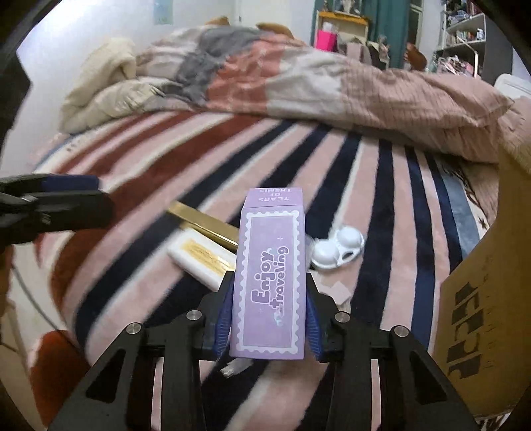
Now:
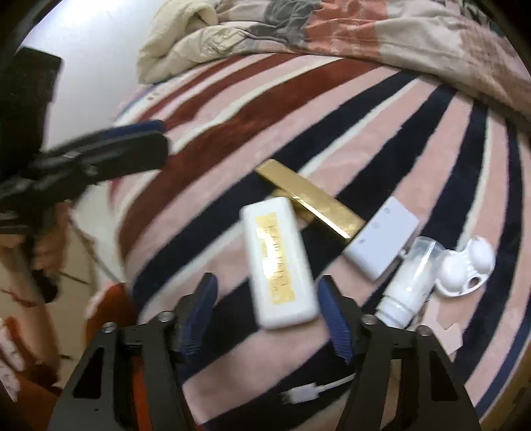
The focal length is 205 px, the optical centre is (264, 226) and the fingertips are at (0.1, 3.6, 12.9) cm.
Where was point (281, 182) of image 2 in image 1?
[186, 217]
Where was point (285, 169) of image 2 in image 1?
[188, 207]
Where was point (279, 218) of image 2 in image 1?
[197, 240]
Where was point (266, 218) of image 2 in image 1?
[186, 242]
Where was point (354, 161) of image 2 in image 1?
[238, 197]
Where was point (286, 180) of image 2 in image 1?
[190, 215]
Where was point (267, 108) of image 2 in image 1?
[171, 162]
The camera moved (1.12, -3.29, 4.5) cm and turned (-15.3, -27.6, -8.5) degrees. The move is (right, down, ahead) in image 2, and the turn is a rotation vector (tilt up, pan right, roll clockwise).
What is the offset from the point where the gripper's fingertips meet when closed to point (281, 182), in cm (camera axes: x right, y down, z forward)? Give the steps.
Same point in image 1: (186, 217)
Lens distortion: small
Corrected for the turn = (186, 217) rotated by (15.3, 27.6, 8.5) degrees = (294, 157)
Disparity in y = 157 - 182 = -25 px
Pixels from centre = 157 - 226 = -69 px
Depth = (focal length · move down - pixels from centre · move ahead) / disparity = (205 · (-3.29) - (-69) · 4.5) / (-25) = (-674.45 - (-310.5)) / (-25) = -363.95 / (-25) = 14.6 cm
Right of the camera = (x - centre x) · depth / focal length = (281 - 264) · 14.6 / 205 = 1.2 cm
Down from the camera = (y - centre y) · depth / focal length = (182 - 226) · 14.6 / 205 = -3.1 cm
Offset = (right, down, depth) - fingertips = (1.2, -3.1, 14.6) - (0.1, 3.6, 12.9) = (1.1, -6.7, 1.7) cm
Between the fingers? no
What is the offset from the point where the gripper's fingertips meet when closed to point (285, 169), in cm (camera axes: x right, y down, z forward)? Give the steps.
Same point in image 1: (188, 207)
Lens distortion: small
Corrected for the turn = (188, 207) rotated by (15.3, 27.6, 8.5) degrees = (297, 147)
Disparity in y = 147 - 169 = -22 px
Pixels from centre = 147 - 226 = -79 px
Depth = (focal length · move down - pixels from centre · move ahead) / disparity = (205 · (-3.29) - (-79) · 4.5) / (-22) = (-674.45 - (-355.5)) / (-22) = -318.95 / (-22) = 14.5 cm
Right of the camera ≈ 1.6 cm
Down from the camera ≈ -4.2 cm
Offset = (right, down, depth) - fingertips = (1.6, -4.2, 14.5) - (0.1, 3.6, 12.9) = (1.5, -7.8, 1.6) cm
Between the fingers? no
